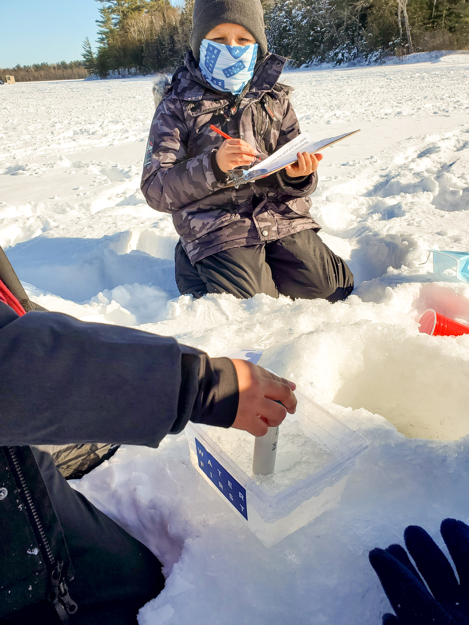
Measured from the camera, the farther of the clipboard clip and pixel (290, 447) is the clipboard clip.
In the depth comparison of the blue face mask near (227, 65) and pixel (467, 405), the closer one is pixel (467, 405).
The camera sees pixel (404, 423) at a depth of 0.807 m.
Pixel (448, 201) has a depth from the camera of 1.564 m.
